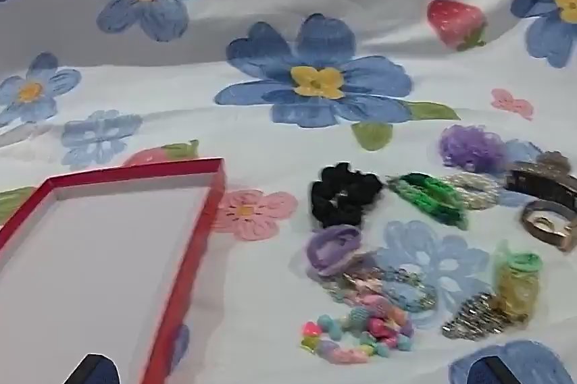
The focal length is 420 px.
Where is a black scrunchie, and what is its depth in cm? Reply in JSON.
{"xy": [340, 197], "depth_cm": 34.5}
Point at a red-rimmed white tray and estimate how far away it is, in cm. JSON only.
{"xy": [92, 267], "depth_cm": 31.5}
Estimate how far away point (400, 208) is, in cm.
36.1
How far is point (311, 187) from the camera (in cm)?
35.3
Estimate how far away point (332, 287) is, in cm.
29.0
